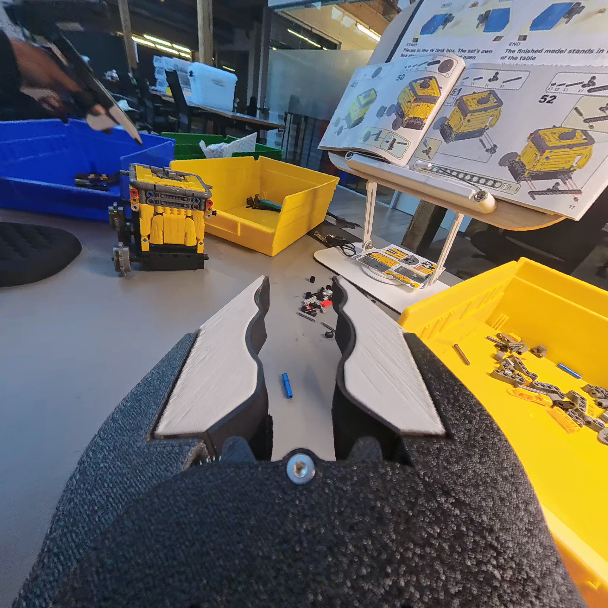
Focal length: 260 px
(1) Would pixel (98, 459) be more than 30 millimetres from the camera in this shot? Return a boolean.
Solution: true
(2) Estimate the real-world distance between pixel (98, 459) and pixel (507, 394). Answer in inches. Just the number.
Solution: 13.3
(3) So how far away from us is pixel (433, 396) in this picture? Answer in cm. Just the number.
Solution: 7.1
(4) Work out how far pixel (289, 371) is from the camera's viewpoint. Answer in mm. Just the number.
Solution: 247
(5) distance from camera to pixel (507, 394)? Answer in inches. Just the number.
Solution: 10.5
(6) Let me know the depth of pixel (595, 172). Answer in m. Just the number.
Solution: 0.229
